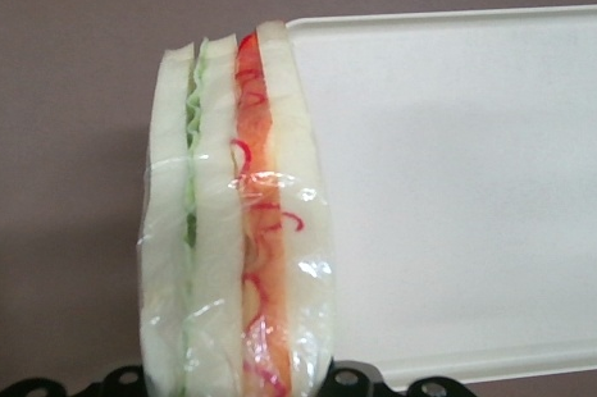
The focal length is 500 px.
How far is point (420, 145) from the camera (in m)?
0.352
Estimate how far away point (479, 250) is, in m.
0.361
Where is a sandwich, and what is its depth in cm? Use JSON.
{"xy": [236, 249], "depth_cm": 12.4}
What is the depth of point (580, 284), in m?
0.370
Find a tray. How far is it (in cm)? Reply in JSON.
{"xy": [498, 185], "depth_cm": 35.9}
